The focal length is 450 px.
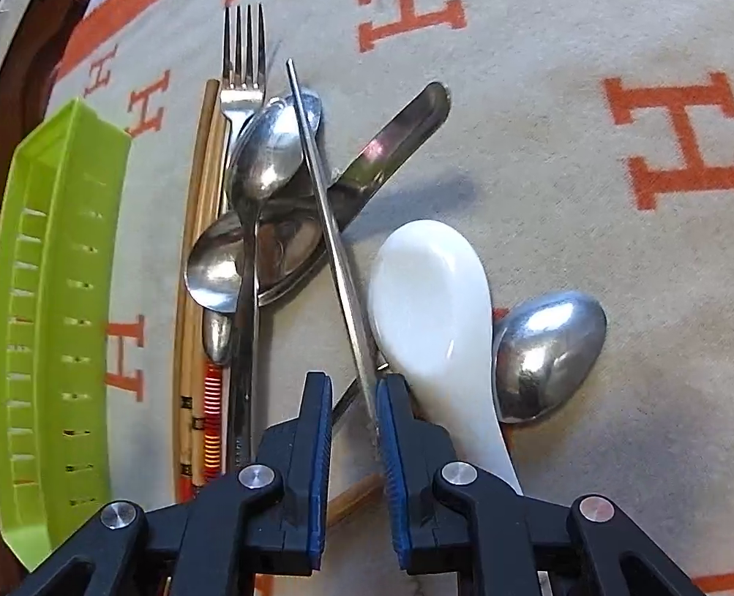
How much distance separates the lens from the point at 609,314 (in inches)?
4.51

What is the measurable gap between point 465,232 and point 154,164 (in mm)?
179

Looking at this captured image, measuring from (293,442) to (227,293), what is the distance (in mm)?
84

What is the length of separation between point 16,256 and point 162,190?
15.5 centimetres

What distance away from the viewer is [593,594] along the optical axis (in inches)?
2.07

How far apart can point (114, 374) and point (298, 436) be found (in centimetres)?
17.5

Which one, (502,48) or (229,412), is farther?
(229,412)

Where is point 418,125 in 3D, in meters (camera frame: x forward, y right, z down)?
(0.112, 0.014, -0.045)

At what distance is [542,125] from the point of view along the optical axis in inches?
5.04

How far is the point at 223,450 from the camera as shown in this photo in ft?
0.570

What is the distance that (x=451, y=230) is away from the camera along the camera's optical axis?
5.23 inches

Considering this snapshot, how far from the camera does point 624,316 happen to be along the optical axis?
112mm

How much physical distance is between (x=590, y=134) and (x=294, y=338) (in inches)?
4.86

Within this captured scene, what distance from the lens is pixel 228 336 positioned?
0.552ft

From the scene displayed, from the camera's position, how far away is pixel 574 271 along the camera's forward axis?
0.121 meters

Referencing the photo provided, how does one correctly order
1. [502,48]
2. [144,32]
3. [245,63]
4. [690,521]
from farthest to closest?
1. [144,32]
2. [245,63]
3. [502,48]
4. [690,521]

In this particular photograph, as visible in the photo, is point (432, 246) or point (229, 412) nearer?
point (432, 246)

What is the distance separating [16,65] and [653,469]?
0.659m

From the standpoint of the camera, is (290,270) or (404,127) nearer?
(404,127)

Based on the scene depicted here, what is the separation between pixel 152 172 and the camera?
221 millimetres

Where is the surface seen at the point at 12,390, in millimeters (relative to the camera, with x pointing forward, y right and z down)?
(245, -254, 70)

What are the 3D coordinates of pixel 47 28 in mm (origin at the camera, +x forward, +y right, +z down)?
(397, -414, -349)

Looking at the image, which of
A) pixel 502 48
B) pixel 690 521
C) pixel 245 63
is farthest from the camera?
pixel 245 63
